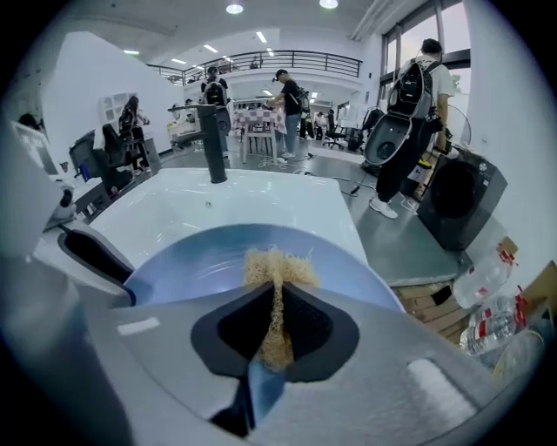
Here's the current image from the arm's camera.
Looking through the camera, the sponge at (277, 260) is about twelve centimetres away.
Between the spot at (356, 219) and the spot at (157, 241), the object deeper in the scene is the spot at (356, 219).
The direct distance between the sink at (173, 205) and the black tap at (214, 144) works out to sixteen centimetres.
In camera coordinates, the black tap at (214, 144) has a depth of twenty-five centimetres.
